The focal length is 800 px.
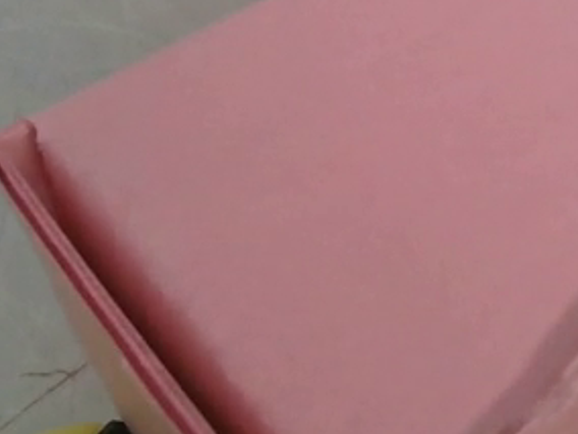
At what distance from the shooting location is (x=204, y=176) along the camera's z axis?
0.07 m

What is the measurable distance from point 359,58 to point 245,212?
0.060 ft

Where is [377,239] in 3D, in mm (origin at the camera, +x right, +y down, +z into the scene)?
(7, 2, 64)

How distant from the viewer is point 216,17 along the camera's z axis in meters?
0.16

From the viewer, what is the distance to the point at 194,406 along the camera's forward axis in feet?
0.21

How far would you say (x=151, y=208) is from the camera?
0.07m

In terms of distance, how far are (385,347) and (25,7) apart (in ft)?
0.39

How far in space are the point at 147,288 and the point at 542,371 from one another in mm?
31

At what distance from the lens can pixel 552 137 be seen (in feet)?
0.22

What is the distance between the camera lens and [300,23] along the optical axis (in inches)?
2.88

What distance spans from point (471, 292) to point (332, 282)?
0.01 m

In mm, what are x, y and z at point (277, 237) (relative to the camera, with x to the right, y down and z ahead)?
(-1, 2, 64)

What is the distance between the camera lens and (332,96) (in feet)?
0.23

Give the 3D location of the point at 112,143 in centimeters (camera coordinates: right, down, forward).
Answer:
(-1.4, -0.6, 6.7)

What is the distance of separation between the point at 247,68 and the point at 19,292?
0.09m

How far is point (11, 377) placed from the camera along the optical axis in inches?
5.44

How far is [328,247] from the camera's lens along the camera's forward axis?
6.4 centimetres
